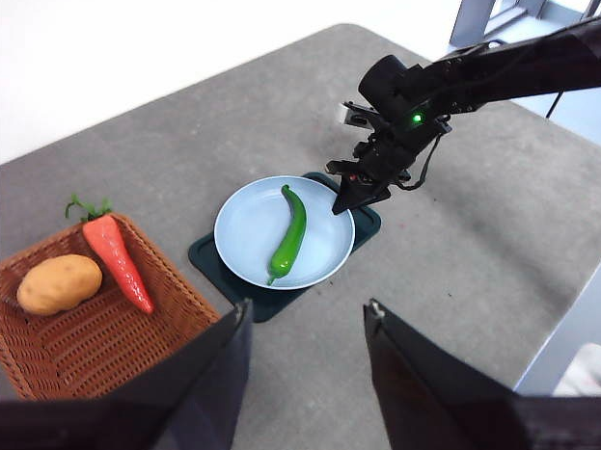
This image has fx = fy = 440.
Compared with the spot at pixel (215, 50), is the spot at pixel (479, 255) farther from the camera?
no
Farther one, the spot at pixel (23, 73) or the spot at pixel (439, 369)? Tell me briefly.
Probably the spot at pixel (23, 73).
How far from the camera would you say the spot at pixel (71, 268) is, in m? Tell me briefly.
The depth is 0.526 metres.
